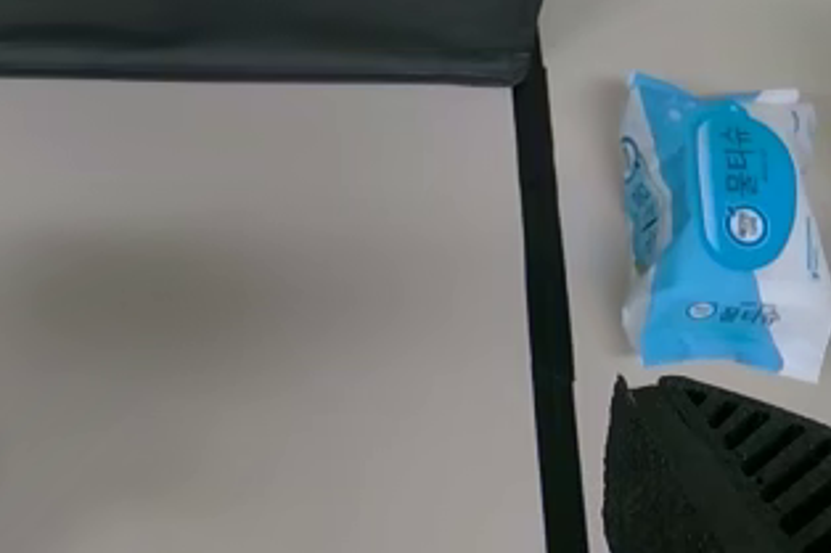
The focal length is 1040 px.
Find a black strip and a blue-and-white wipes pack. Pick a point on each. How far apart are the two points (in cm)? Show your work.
Black strip: pixel (538, 173), depth ≈ 52.2 cm
Blue-and-white wipes pack: pixel (731, 284), depth ≈ 44.0 cm
Gap in the image plane ≈ 8.9 cm
Depth gap = 52.2 - 44.0 = 8.2 cm
Distance = √(gap in the image plane² + depth gap²) = √(8.9² + 8.2²) = 12.1 cm
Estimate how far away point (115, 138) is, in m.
0.526
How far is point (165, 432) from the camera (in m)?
0.460
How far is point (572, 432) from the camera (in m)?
0.463
